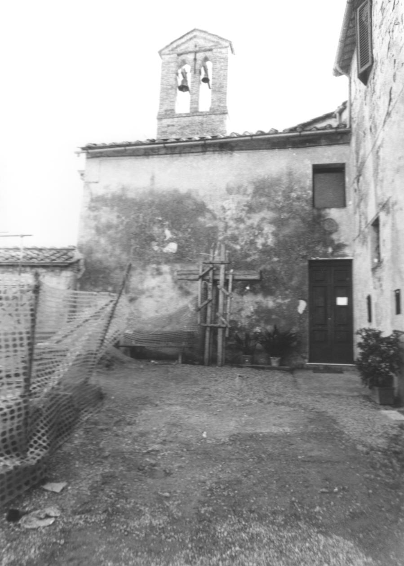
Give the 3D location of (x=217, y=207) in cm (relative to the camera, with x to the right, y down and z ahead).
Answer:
(36, -174, 899)

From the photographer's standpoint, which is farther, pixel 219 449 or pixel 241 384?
pixel 241 384

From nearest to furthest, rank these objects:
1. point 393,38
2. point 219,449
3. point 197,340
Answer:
point 219,449 → point 393,38 → point 197,340

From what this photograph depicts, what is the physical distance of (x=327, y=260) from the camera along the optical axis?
8344mm

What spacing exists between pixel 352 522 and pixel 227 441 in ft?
4.55

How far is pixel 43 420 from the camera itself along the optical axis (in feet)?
10.5

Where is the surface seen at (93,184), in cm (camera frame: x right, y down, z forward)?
(-272, -247, 974)

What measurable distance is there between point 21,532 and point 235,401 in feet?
10.7

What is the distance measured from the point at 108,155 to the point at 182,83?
5347 millimetres

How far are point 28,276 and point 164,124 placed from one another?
7383 millimetres

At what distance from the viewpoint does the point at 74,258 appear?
924 cm

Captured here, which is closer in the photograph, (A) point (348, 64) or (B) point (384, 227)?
(B) point (384, 227)

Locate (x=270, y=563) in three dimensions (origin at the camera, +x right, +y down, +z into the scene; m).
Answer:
(0.37, 1.51, 2.09)

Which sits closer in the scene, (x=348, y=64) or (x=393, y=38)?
(x=393, y=38)

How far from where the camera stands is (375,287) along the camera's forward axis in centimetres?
648

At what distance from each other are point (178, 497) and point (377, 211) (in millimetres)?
5411

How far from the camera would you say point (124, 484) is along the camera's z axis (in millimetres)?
2836

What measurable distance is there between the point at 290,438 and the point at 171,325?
457 centimetres

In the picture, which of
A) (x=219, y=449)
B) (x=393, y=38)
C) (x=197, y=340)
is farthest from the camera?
(x=197, y=340)

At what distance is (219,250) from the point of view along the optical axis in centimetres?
876

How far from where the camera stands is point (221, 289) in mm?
8000

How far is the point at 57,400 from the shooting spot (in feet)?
11.8

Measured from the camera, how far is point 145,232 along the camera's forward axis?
9.23m
